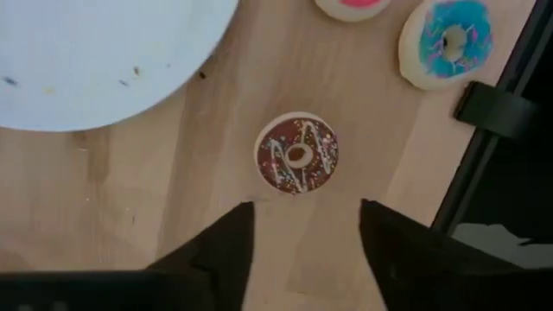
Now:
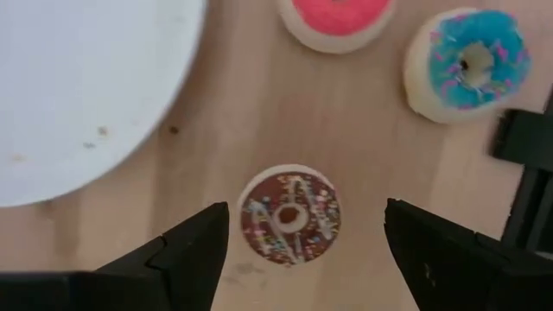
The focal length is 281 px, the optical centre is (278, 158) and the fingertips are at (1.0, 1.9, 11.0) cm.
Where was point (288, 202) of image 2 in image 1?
[299, 143]
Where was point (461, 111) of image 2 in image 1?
[438, 79]
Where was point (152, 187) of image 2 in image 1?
[180, 126]
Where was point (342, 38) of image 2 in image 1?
[353, 8]
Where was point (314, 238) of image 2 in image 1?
[317, 172]
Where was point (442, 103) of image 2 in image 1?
[425, 71]
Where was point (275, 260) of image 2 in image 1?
[284, 189]
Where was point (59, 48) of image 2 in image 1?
out of view
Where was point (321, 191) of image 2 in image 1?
[326, 134]
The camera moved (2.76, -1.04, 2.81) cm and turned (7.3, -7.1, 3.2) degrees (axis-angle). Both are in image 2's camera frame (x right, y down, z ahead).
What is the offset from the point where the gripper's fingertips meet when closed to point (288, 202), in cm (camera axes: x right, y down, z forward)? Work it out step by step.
Same point in image 1: (299, 143)
Lens distortion: small
Without the rotation = (299, 143) rotated by (-7.3, 7.1, -3.2) degrees = (335, 177)
Shift in x = 335 − 288 = 47 px
Pixels from centre = 335 − 278 = 57 px
Depth = (focal length × move right − pixels from centre × move ahead) / shift = (281 × 2.76 − 57 × 2.81) / 47 = (775.56 − 160.17) / 47 = 615.39 / 47 = 13.1 cm
Right of the camera = (x − centre x) × depth / focal length = (288 − 278) × 13.1 / 281 = 0.5 cm
Down from the camera = (y − centre y) × depth / focal length = (202 − 158) × 13.1 / 281 = 2.1 cm
From the fingertips = (right, down, depth) − fingertips = (0.5, 2.1, 13.1) − (1.0, 1.9, 11.0) = (-0.5, 0.2, 2.1) cm
Between the fingers? no
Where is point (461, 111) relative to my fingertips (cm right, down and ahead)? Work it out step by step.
Same point in image 1: (438, 79)
Lens distortion: small
Without the rotation = (438, 79) rotated by (-7.3, 7.1, -3.2) degrees = (478, 102)
Shift in x = 478 − 461 = 17 px
Pixels from centre = 478 − 278 = 200 px
Depth = (focal length × move right − pixels from centre × move ahead) / shift = (281 × 2.76 − 200 × 2.81) / 17 = (775.56 − 562) / 17 = 213.56 / 17 = 12.6 cm
Right of the camera = (x − centre x) × depth / focal length = (461 − 278) × 12.6 / 281 = 8.2 cm
Down from the camera = (y − centre y) × depth / focal length = (111 − 158) × 12.6 / 281 = -2.1 cm
From the fingertips = (right, down, depth) − fingertips = (8.2, -2.1, 12.6) − (1.0, 1.9, 11.0) = (7.2, -4.0, 1.6) cm
Between the fingers? no
